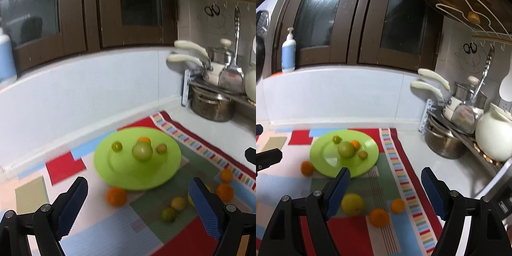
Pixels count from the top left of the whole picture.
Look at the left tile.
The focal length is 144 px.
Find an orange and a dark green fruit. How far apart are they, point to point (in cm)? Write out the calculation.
Orange: at (116, 196), depth ≈ 25.2 cm
Dark green fruit: at (168, 214), depth ≈ 22.6 cm
Offset in the image plane ≈ 9.7 cm
Depth offset = 25.2 − 22.6 = 2.6 cm
Straight-line distance = √(offset in the image plane² + depth offset²) = √(9.7² + 2.6²) = 10.0 cm
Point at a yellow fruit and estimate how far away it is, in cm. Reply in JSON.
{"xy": [178, 203], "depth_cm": 24.1}
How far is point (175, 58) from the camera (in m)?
0.427
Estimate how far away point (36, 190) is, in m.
0.286
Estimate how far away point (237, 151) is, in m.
0.367
